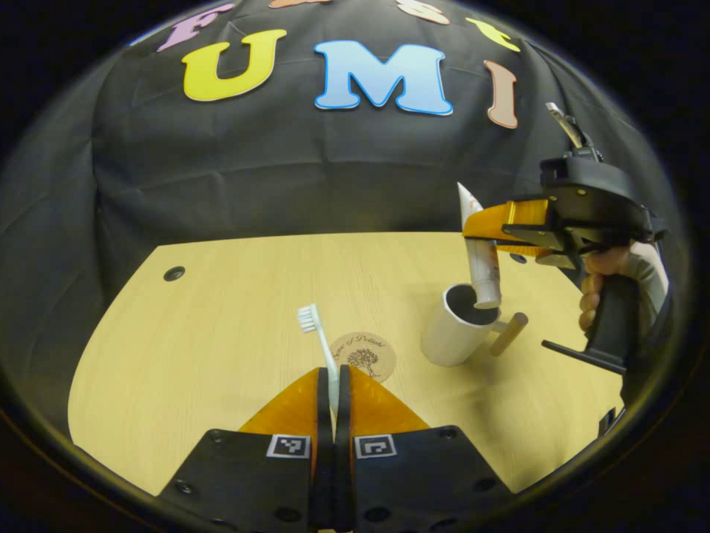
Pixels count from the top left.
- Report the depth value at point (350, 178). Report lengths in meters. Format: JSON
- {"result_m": 0.636}
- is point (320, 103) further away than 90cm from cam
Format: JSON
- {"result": false}
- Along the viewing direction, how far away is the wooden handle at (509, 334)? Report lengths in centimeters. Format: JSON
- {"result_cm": 26.7}
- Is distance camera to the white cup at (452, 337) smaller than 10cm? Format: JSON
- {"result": false}
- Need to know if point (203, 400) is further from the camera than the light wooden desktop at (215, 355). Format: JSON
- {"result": false}
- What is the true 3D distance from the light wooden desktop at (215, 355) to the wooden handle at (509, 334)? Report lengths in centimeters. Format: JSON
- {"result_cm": 41.9}
